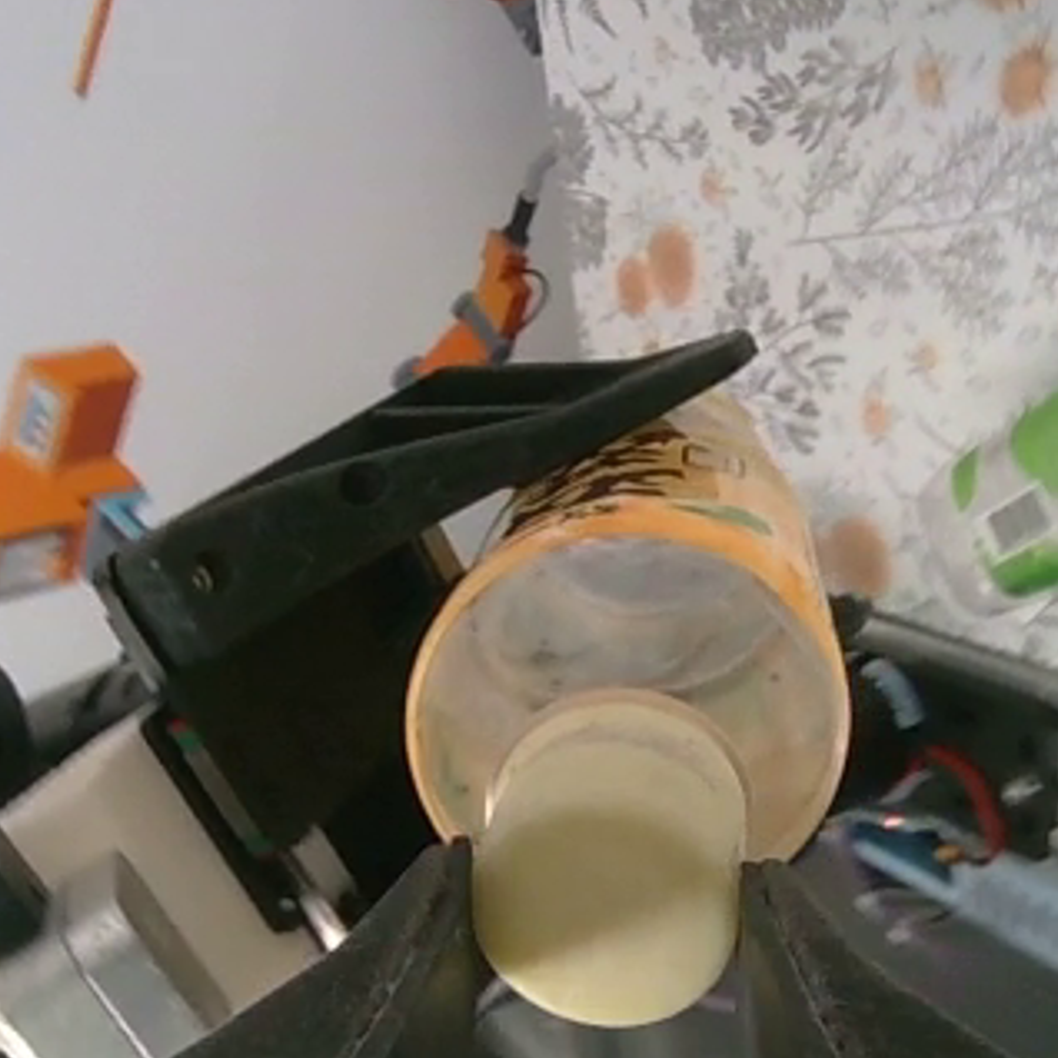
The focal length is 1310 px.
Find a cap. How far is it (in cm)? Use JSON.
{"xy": [603, 880], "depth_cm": 14.0}
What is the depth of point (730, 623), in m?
0.177
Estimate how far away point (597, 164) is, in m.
0.677
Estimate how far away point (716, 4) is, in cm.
56.0
